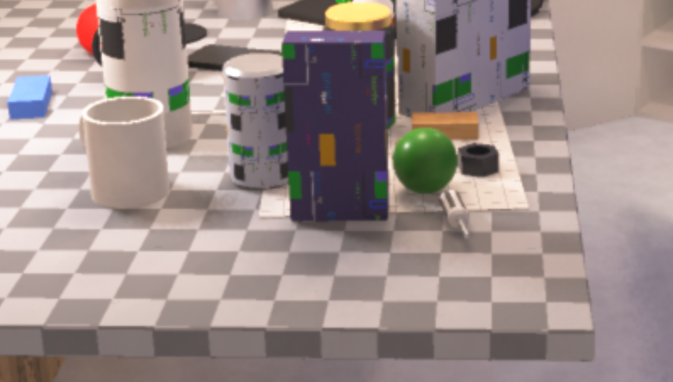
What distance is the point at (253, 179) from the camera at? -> 1.37 m.
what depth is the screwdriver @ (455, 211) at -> 1.27 m.
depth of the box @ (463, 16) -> 1.51 m.
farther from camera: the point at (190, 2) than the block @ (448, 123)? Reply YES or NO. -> YES.
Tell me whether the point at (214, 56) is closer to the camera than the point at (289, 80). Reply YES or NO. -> NO.
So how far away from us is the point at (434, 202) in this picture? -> 1.34 m.
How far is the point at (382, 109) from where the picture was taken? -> 1.26 m.
